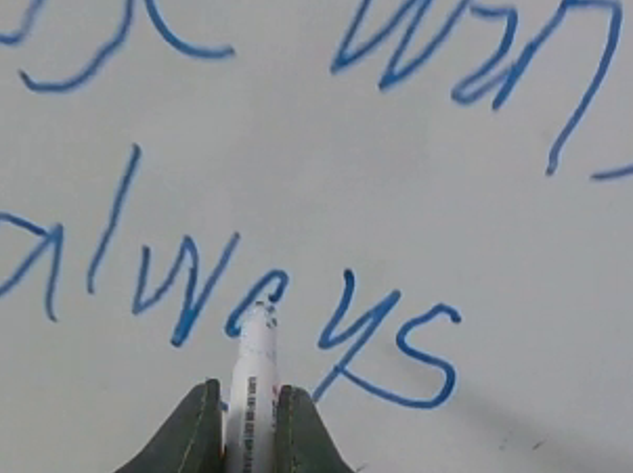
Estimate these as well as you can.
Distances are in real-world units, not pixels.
Query: Could you work out the distance between pixel <183, 340> and pixel <485, 3>? Answer in a sentence.
Result: I get 0.132 m.
Query: I'd like the distance from the camera to pixel <621, 49>. Tell me briefly.
Result: 0.219 m, roughly.
Query: Find the distance between pixel <154, 111> and the camera. Answer in a sentence.
Result: That's 0.234 m.
Query: I'm wondering how far pixel <468, 134> is from pixel <313, 291>. Answer in a sentence.
Result: My estimate is 0.064 m.
